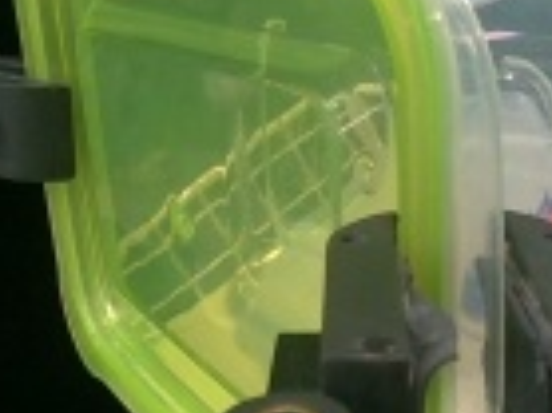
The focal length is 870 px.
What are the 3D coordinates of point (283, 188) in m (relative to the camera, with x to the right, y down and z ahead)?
(0.002, -0.003, 0.172)

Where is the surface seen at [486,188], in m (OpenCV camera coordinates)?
(0.023, -0.002, 0.091)

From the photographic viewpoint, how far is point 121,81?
196 millimetres

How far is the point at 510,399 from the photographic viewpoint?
85 mm

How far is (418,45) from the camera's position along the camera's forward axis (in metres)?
0.089

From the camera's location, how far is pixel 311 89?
154mm

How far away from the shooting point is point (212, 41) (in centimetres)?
17.0

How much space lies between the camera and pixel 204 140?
0.183 meters

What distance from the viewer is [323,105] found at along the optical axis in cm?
15.3

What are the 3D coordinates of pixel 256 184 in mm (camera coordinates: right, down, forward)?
(-3, -4, 177)

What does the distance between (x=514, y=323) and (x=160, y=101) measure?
0.118m

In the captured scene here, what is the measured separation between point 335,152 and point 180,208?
52 mm

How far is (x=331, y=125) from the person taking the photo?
153 millimetres

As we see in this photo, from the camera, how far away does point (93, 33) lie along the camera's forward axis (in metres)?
0.198

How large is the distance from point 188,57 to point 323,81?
0.124 ft
